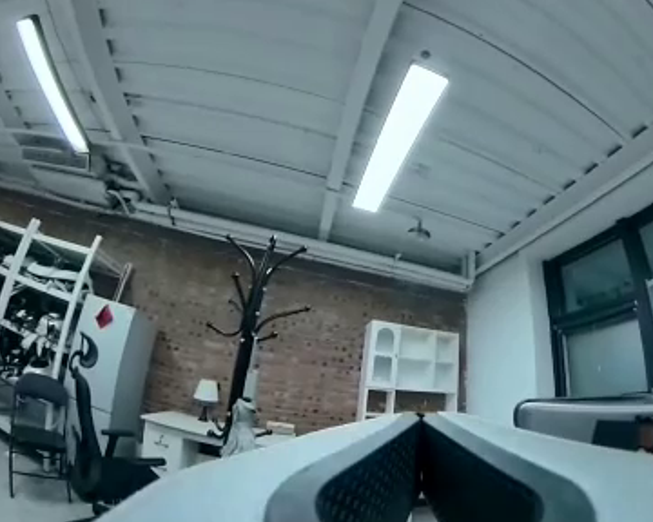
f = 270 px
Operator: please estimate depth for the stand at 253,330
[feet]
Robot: 3.2 feet
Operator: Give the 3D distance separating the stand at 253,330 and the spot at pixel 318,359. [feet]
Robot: 6.4 feet
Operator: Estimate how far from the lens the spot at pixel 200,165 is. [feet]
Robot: 8.8 feet
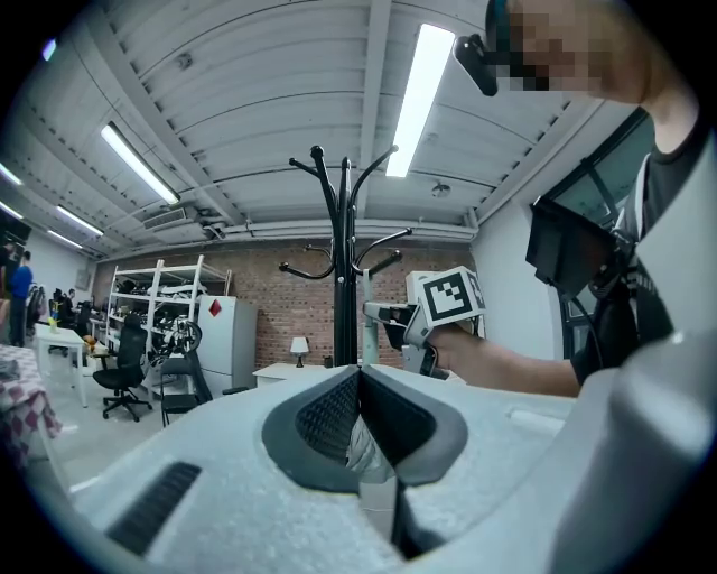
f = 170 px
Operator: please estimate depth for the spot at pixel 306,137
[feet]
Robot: 4.1 feet
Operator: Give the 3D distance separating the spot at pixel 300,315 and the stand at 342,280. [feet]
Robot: 6.7 feet
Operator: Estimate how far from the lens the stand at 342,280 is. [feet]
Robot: 1.2 feet
